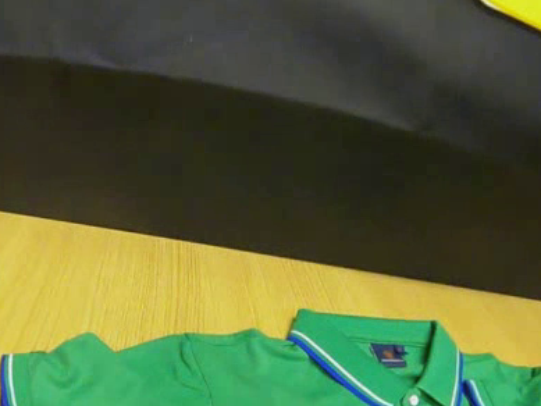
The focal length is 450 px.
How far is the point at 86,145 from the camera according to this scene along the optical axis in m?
0.338

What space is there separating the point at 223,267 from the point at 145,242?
74mm

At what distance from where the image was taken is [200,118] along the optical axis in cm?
34.7

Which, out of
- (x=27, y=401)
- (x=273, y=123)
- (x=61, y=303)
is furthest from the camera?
(x=273, y=123)

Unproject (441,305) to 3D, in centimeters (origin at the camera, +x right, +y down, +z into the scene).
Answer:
(19.8, 11.4, 45.8)

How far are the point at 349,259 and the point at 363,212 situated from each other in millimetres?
62

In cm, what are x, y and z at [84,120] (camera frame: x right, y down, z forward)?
(-14.4, -7.8, 32.7)

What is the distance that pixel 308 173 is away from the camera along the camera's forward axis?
0.387 meters

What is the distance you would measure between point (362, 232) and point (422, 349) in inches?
5.51

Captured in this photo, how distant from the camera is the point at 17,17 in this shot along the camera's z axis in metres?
0.276

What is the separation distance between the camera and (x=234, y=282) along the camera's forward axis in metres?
0.367

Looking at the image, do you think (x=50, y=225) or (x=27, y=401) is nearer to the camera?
(x=27, y=401)

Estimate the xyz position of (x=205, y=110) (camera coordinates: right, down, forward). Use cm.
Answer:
(-4.8, -8.2, 34.4)

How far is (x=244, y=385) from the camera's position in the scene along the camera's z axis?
25.4 centimetres

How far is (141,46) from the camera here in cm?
31.2

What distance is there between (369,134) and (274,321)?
191 millimetres

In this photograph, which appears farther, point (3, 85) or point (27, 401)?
point (3, 85)

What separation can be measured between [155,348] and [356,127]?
0.254 meters

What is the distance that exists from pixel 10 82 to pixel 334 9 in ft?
0.887

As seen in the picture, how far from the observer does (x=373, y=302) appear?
16.31 inches

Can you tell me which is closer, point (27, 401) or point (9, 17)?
point (27, 401)

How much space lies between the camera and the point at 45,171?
13.38 inches

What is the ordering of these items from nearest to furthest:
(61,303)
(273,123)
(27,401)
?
(27,401), (61,303), (273,123)
